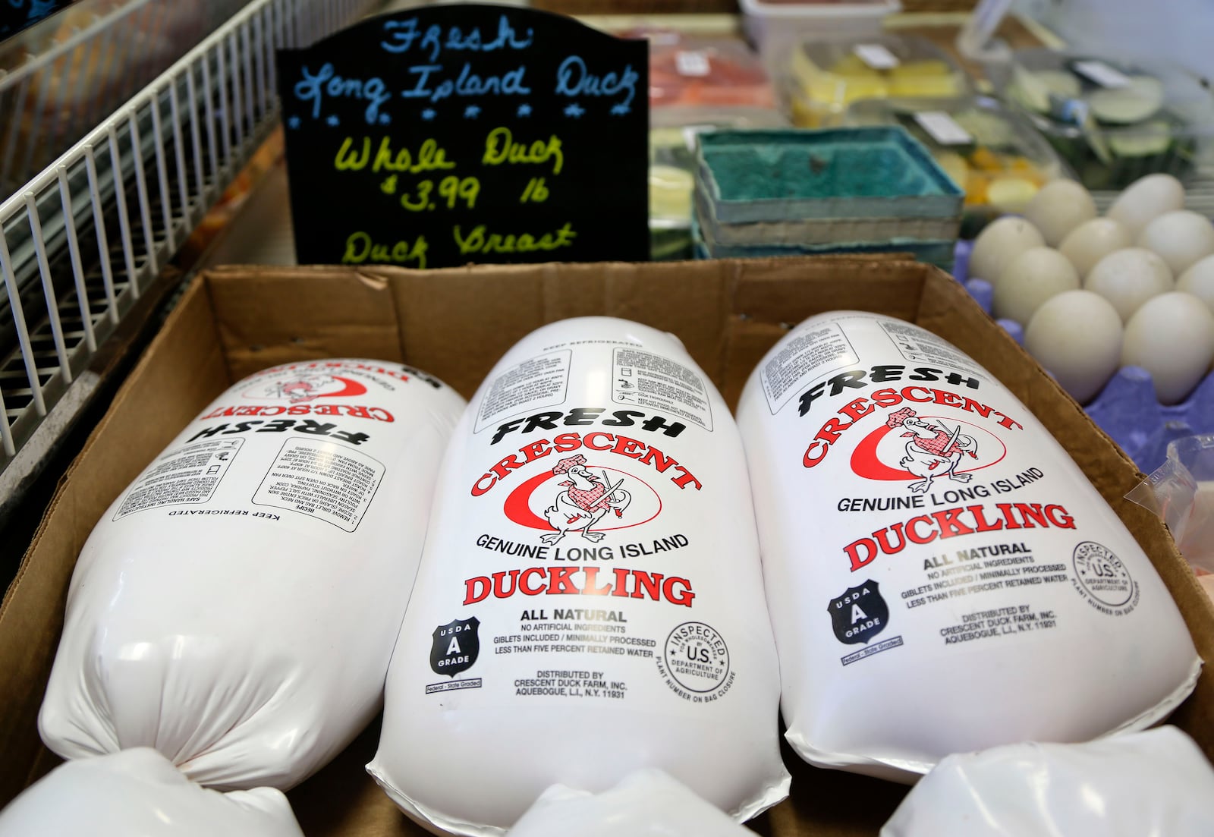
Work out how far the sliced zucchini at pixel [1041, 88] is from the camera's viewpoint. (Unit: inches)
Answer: 40.7 inches
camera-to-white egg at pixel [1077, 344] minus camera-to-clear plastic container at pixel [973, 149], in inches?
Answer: -9.6 inches
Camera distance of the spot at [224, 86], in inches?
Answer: 28.8 inches
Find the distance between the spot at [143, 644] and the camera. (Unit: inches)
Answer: 18.5 inches
